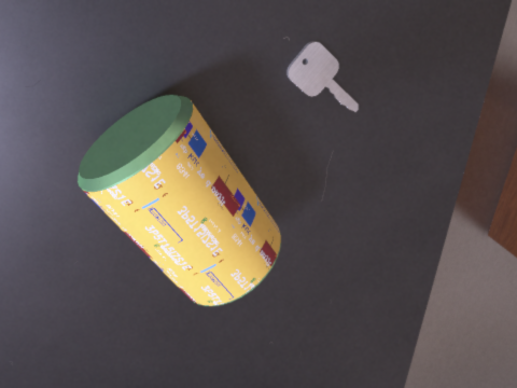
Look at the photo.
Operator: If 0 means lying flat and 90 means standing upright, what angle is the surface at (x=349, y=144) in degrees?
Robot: 0°
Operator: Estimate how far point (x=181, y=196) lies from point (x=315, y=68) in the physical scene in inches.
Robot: 5.0 inches
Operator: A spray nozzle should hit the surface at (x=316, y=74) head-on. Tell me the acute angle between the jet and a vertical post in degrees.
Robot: 0°
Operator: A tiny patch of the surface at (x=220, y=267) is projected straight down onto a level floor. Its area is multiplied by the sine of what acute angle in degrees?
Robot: 89°
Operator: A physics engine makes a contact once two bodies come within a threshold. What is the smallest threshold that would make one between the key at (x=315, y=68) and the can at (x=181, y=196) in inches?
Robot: 2.5 inches
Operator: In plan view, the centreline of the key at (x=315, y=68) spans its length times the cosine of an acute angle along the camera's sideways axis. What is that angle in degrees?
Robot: 43°
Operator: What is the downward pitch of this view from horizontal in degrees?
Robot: 56°
